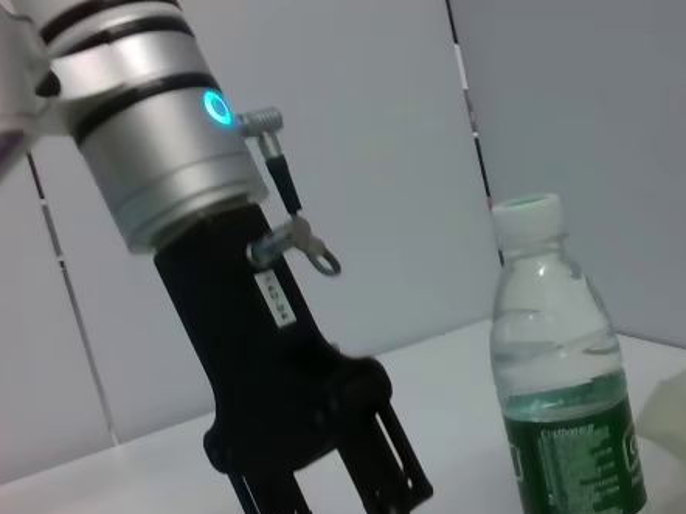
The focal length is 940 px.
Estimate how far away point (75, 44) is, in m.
0.349
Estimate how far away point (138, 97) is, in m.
0.351
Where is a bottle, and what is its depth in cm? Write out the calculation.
Position in the image: (559, 376)
Endpoints: (500, 401), (625, 379)
Size in pixels = sqrt((625 - 500)^2 + (401 - 379)^2) = 127 px
Real size: about 5.7 cm
Depth = focal length * real size / size in pixels = 940 * 5.7 / 127 = 42.2 cm
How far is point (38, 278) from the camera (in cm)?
78.9
